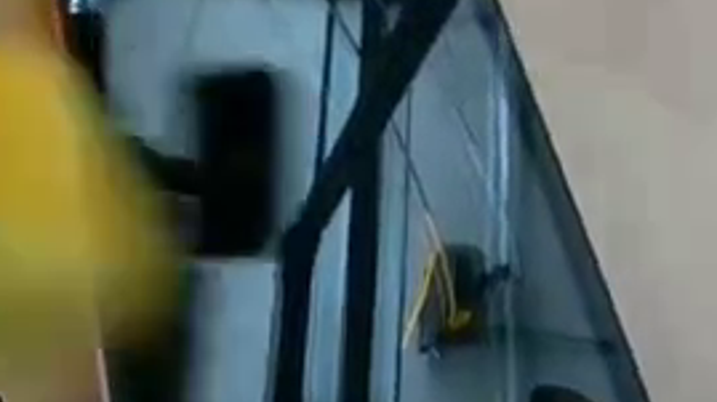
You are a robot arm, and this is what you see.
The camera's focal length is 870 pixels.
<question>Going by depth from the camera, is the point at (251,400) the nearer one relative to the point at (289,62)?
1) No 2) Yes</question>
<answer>2</answer>
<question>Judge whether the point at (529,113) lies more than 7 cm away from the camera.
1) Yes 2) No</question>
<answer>1</answer>
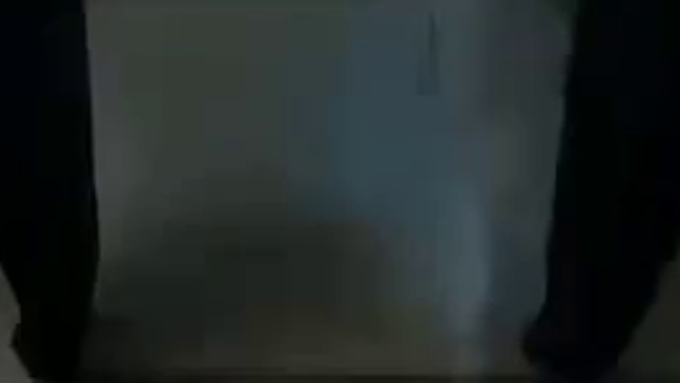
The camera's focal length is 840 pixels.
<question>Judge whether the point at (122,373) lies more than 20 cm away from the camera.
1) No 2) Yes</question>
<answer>1</answer>
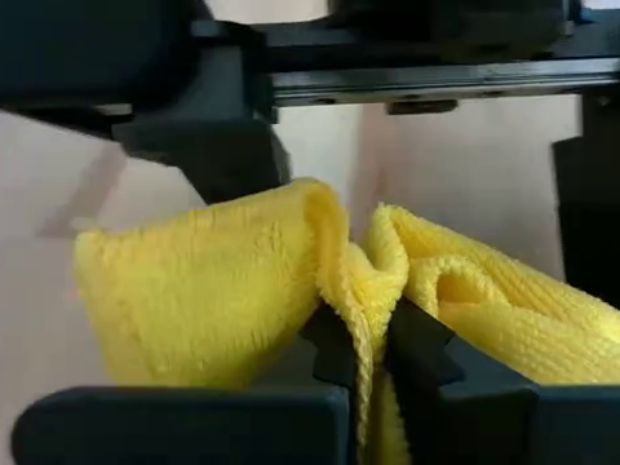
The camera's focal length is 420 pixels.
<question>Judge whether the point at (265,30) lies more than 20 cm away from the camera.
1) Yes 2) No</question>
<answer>2</answer>
